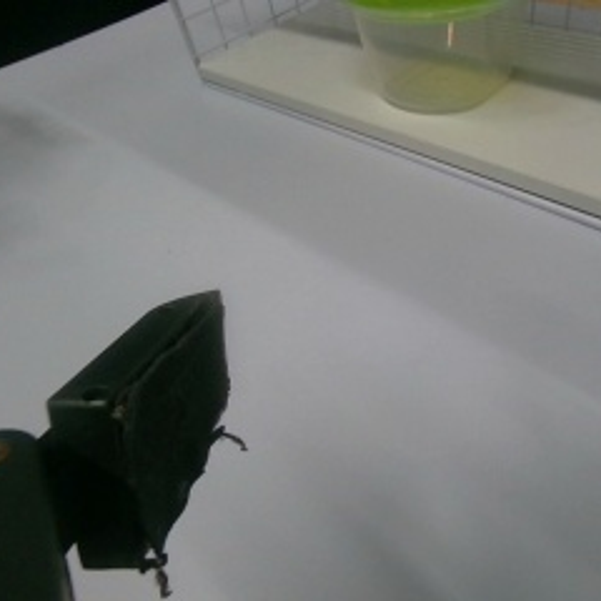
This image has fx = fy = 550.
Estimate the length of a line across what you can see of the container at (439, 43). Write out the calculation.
Real size ~ 7.9 cm
Opposite edges: (366, 56), (512, 56)
Size in pixels = 512 - 366 = 146 px
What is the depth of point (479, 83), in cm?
29.2
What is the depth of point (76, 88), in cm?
43.8
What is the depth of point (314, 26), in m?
0.424
